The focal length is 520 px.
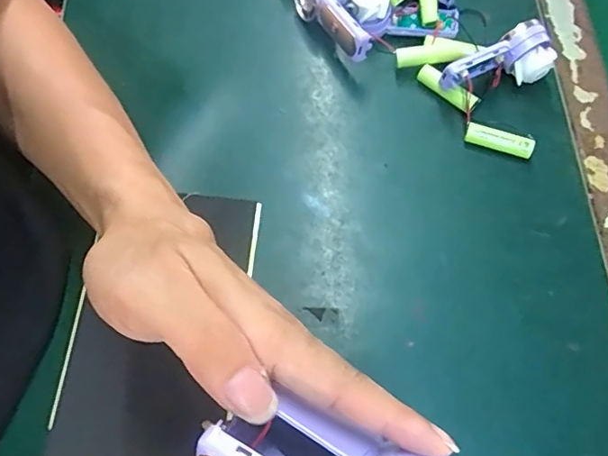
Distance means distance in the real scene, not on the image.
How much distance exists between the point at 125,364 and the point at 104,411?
0.03 m

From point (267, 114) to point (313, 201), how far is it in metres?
0.08

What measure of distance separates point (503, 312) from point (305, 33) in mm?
276

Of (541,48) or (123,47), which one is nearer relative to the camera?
(541,48)

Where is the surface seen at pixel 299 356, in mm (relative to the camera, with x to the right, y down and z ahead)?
(-2, 48, 196)

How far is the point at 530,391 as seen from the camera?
0.32 metres

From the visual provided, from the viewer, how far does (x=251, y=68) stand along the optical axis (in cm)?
41.6

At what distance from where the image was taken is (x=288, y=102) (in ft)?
1.33

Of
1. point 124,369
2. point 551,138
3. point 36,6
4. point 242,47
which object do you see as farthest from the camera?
point 242,47

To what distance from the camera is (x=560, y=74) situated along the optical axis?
0.41 meters

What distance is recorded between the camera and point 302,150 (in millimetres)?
392

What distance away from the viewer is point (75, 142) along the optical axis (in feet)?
0.92

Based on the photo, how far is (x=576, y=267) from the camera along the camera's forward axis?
0.35 metres

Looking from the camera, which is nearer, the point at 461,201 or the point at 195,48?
the point at 461,201

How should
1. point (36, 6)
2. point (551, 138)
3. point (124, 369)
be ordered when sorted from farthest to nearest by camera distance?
point (551, 138) → point (36, 6) → point (124, 369)

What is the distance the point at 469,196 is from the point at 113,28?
325 mm

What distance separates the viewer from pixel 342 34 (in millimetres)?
400

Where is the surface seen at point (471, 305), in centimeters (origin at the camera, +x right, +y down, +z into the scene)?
(11.2, 5.2, 33.8)

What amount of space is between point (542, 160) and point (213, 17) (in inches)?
11.45

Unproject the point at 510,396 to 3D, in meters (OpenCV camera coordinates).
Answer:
(0.128, 0.104, 0.313)

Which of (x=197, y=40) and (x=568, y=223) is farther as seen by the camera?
(x=197, y=40)

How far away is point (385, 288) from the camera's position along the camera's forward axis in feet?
1.14

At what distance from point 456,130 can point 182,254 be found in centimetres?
26.6
